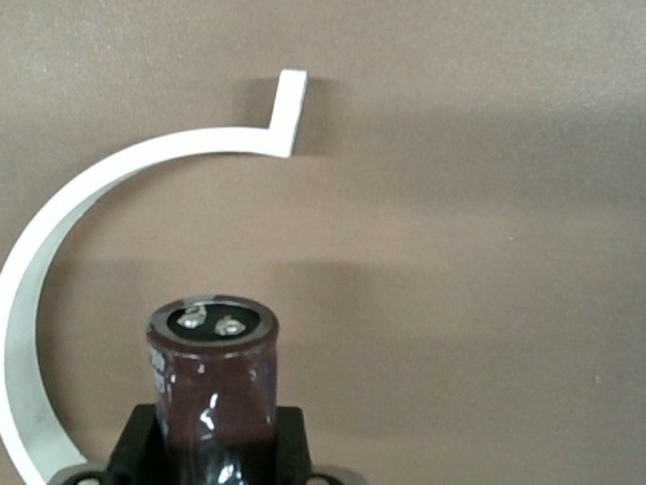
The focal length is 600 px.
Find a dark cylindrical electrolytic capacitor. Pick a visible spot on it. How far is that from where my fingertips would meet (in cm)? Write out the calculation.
Where the fingertips would meet: at (216, 461), depth ≈ 16.4 cm
Dark cylindrical electrolytic capacitor: at (212, 344), depth ≈ 12.6 cm
Forward = object depth - fingertip depth = 12.6 - 16.4 = -3.8 cm
Right of the fingertips ≈ 0.2 cm
Down from the fingertips ≈ -3.9 cm
Straight-line distance = √(forward² + right² + down²) = √((-3.8)² + 0.2² + (-3.9)²) = 5.4 cm
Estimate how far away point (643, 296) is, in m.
0.20
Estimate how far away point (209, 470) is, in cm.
13.1
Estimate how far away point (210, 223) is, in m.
0.20
